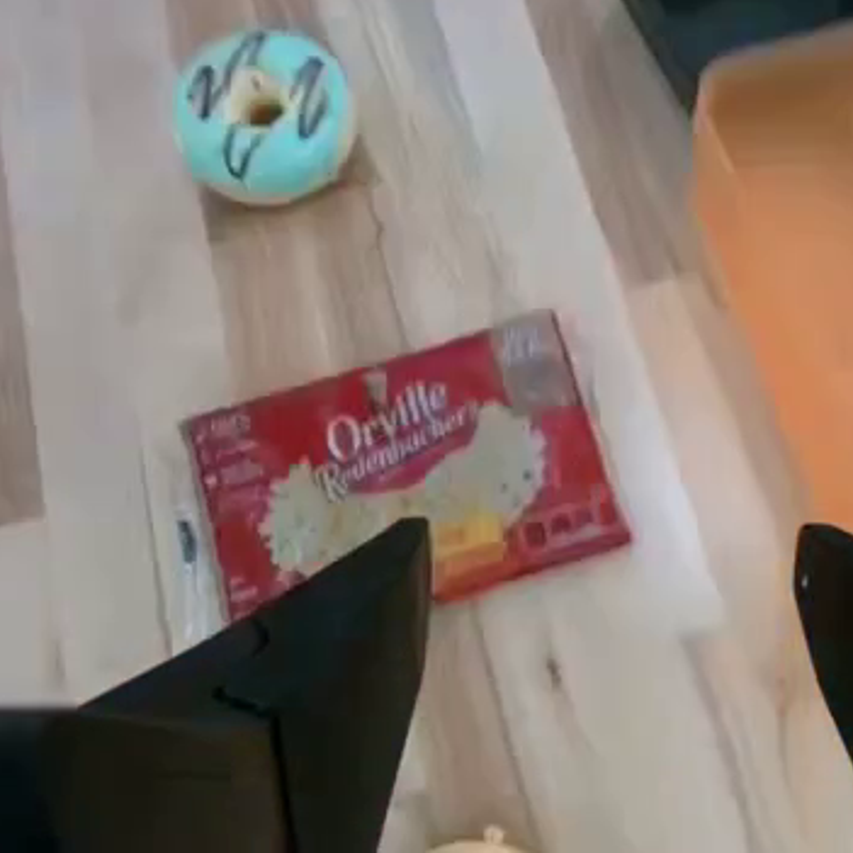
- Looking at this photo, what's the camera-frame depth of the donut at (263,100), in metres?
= 0.352
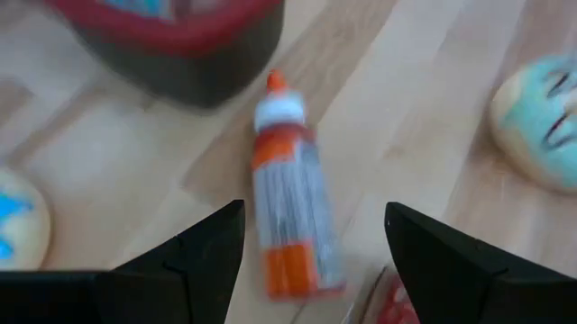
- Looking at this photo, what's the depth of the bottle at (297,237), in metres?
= 0.123
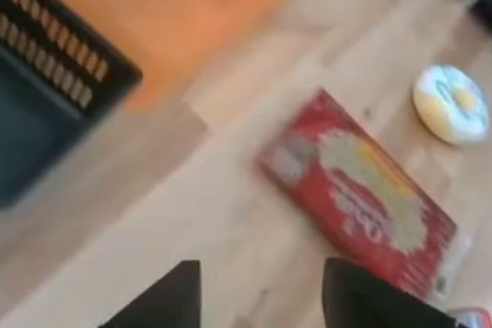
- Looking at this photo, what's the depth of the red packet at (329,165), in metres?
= 0.381
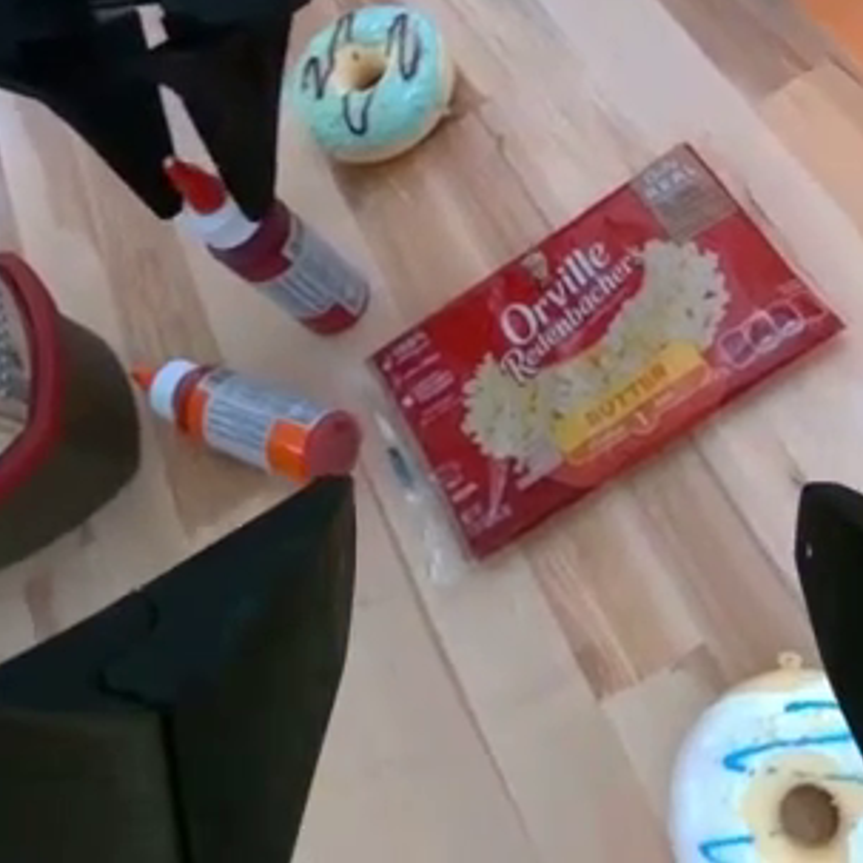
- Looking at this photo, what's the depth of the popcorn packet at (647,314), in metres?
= 0.358
